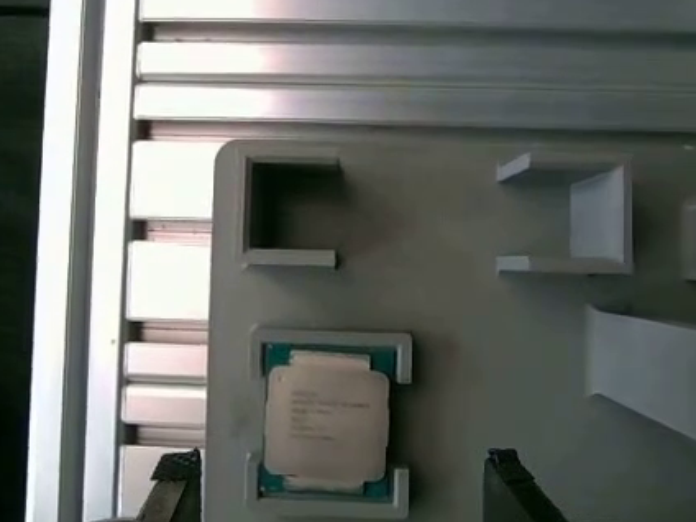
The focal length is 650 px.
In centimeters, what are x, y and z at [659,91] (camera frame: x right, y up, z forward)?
(12.1, 6.6, 25.7)

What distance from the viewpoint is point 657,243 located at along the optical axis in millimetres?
251

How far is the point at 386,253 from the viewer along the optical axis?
248 mm

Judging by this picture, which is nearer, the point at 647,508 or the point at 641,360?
the point at 641,360

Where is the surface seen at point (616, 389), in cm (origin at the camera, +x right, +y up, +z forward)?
(9.1, -4.4, 23.2)

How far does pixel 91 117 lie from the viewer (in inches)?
10.03

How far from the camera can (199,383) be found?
25.5 cm

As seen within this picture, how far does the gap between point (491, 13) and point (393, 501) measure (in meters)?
0.187

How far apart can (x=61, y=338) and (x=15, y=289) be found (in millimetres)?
958

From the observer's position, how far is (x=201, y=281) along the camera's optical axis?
0.254 metres

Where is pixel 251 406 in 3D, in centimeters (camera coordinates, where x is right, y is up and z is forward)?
(-3.6, -5.4, 24.7)

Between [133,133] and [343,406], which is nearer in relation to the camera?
[343,406]

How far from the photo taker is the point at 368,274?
0.248 meters

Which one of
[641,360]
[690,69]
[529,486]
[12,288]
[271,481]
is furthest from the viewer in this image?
[12,288]

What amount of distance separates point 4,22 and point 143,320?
1.084m

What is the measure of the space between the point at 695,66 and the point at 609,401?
133 mm

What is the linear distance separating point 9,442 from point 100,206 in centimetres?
102.9

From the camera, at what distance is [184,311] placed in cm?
25.4

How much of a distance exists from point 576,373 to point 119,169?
0.630 feet

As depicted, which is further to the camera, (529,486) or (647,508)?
(647,508)

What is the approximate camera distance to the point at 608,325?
0.778 ft

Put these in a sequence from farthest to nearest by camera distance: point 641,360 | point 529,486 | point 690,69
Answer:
point 690,69 → point 641,360 → point 529,486

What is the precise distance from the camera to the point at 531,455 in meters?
0.251
